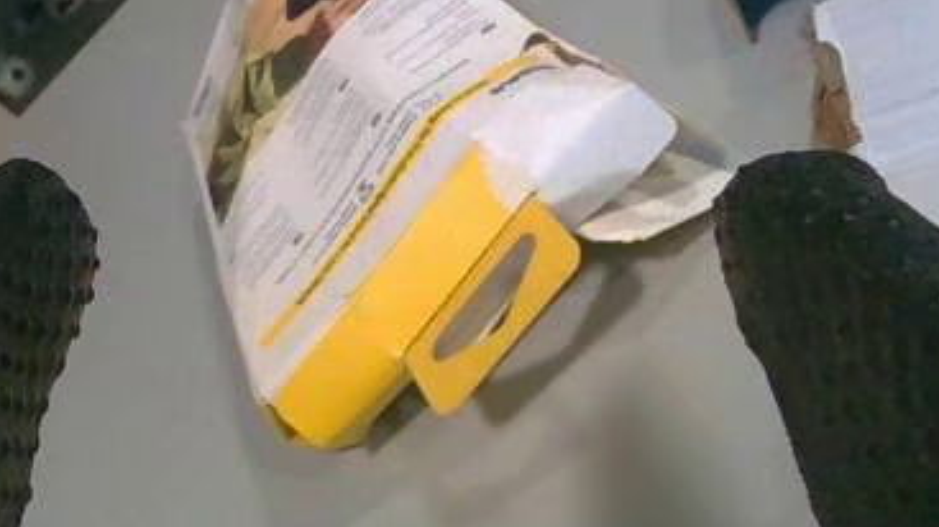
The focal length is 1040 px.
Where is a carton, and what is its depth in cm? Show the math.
Location: (382, 126)
Opposite edges: (250, 386), (518, 12)
Size in pixels = sqrt((518 - 250)^2 + (386 - 12)^2) = 460 px
Physical size ≈ 10.4 cm
Depth = focal length * physical size / size in pixels = 1040 * 10.4 / 460 = 23.5 cm
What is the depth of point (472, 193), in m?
0.209
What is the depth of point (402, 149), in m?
0.227
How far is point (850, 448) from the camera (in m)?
0.077
